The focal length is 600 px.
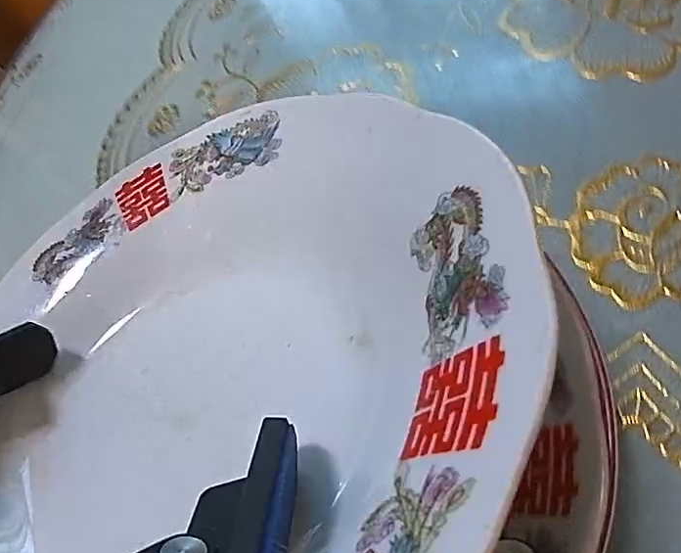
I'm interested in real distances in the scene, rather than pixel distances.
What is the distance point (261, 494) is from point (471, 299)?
0.049 metres

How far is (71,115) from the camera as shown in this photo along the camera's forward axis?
359 millimetres

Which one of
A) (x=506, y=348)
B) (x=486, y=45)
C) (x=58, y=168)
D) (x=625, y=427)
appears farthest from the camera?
(x=58, y=168)

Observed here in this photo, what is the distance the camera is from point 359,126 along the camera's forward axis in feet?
0.516

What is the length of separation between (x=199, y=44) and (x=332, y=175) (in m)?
0.221

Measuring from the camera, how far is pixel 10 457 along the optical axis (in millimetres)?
172

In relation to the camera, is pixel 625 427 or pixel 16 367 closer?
pixel 625 427

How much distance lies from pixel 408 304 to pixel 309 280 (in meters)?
0.039

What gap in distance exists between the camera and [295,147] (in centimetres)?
17.1

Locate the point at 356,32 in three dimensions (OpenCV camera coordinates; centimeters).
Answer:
(0.8, -12.0, 27.9)

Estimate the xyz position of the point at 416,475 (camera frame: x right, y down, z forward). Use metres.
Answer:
(0.011, 0.030, 0.087)

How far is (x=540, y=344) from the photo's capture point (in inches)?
3.21

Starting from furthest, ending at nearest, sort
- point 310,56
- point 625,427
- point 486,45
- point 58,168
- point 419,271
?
point 58,168, point 310,56, point 486,45, point 625,427, point 419,271

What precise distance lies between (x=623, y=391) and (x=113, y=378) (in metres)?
0.154

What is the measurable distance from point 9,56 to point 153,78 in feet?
7.997

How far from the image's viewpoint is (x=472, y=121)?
225mm

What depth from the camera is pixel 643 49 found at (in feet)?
0.684

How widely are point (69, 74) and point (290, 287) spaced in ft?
1.084

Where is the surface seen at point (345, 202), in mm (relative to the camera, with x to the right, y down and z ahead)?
(1, -19, 156)

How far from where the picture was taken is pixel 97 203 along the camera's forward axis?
203 mm

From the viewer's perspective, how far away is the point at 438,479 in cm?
8.2

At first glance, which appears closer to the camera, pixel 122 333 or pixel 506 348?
pixel 506 348

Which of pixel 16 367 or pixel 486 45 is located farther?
pixel 486 45
